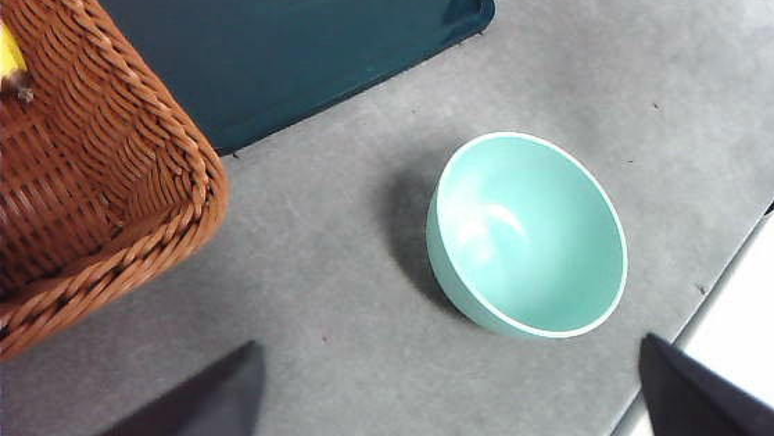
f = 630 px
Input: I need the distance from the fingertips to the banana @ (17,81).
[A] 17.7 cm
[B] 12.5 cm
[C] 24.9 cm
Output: C
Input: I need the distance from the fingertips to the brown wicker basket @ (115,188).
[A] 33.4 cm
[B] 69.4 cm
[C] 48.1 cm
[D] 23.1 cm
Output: D
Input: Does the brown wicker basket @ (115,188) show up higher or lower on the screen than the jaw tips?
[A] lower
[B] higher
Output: B
